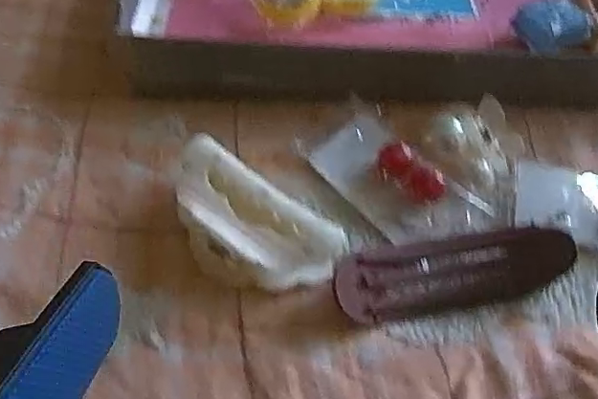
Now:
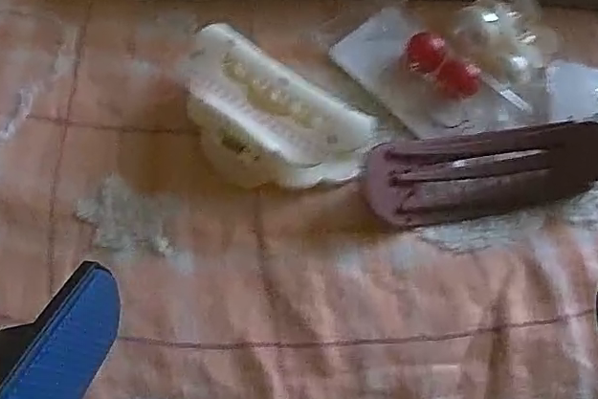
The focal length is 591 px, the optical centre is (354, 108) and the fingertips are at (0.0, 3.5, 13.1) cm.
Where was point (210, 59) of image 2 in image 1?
[197, 171]
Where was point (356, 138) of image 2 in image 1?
[328, 248]
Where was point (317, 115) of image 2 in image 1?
[293, 225]
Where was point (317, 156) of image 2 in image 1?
[292, 264]
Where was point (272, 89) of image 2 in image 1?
[253, 199]
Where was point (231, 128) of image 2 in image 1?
[216, 237]
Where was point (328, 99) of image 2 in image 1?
[304, 211]
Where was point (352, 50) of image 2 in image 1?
[329, 157]
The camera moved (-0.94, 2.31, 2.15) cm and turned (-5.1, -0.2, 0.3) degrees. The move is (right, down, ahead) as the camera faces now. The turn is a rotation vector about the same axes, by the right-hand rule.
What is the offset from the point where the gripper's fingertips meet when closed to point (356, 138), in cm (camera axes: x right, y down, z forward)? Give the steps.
In image 1: (328, 248)
Lens distortion: small
Without the rotation = (328, 248) rotated by (5.1, 0.2, -0.3) degrees = (331, 194)
Disparity in y = 194 - 138 = 56 px
Pixels from centre = 194 - 108 = 86 px
Depth = (focal length * move down - pixels from centre * move ahead) / disparity = (591 * 2.31 - 86 * 2.15) / 56 = (1365.21 - 184.9) / 56 = 1180.31 / 56 = 21.1 cm
Right of the camera = (x - centre x) * depth / focal length = (356 - 354) * 21.1 / 591 = 0.1 cm
Down from the camera = (y - centre y) * depth / focal length = (138 - 108) * 21.1 / 591 = 1.1 cm
From the fingertips = (right, down, depth) - fingertips = (0.1, 1.1, 21.1) - (0.0, 3.5, 13.1) = (0.1, -2.4, 8.0) cm
If I closed now, would that point be between the fingertips? no
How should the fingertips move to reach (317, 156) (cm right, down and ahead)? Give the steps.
In image 1: (292, 264)
Lens distortion: too large to triangulate
Depth ~ 20.0 cm
Right of the camera = (x - centre x) * depth / focal length = (317 - 354) * 20.0 / 591 = -1.3 cm
Down from the camera = (y - centre y) * depth / focal length = (156 - 108) * 20.0 / 591 = 1.6 cm
From the fingertips = (right, down, depth) - fingertips = (-1.3, 1.6, 20.0) - (0.0, 3.5, 13.1) = (-1.3, -1.9, 6.9) cm
If I closed now, would that point be between the fingertips? no
